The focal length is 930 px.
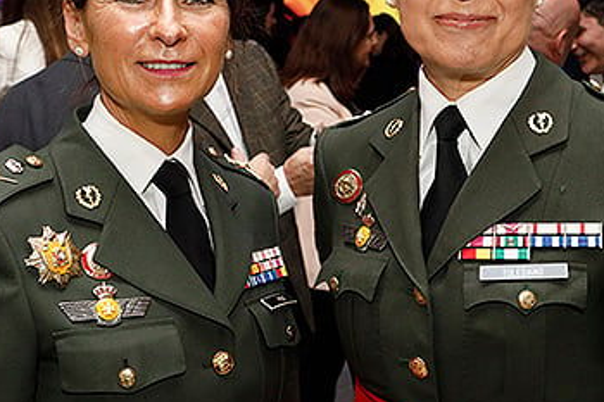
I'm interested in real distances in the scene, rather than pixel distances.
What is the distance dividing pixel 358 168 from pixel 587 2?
8.92 ft

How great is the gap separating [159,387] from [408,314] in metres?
0.35

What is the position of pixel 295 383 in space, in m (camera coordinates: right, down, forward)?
(-0.01, 0.32, 1.62)

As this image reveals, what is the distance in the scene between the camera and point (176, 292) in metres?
1.27

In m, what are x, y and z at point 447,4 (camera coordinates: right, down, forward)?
(0.20, -0.27, 1.26)

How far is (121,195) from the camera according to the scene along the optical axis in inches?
51.6

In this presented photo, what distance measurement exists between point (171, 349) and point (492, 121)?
1.82 feet

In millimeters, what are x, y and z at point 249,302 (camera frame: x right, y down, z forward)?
(-76, 147, 1358)

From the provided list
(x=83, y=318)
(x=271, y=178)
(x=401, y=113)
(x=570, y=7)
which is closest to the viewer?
(x=83, y=318)

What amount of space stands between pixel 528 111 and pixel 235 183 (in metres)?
0.48

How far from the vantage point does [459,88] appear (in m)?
1.35

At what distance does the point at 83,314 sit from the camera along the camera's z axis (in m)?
1.23

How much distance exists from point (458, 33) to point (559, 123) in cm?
19

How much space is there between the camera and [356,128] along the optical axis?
60.2 inches

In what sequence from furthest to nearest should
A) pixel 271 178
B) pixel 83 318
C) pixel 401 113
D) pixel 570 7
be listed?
pixel 570 7
pixel 271 178
pixel 401 113
pixel 83 318

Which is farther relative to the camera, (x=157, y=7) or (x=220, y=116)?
(x=220, y=116)

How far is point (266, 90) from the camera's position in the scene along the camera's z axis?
261 cm

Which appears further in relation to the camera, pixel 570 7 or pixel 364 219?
pixel 570 7

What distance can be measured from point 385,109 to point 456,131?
20 cm

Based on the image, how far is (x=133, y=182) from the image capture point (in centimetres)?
134

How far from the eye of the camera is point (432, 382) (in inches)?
50.2

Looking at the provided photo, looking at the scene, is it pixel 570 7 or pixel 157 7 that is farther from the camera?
pixel 570 7

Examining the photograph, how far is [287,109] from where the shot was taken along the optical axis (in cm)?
272
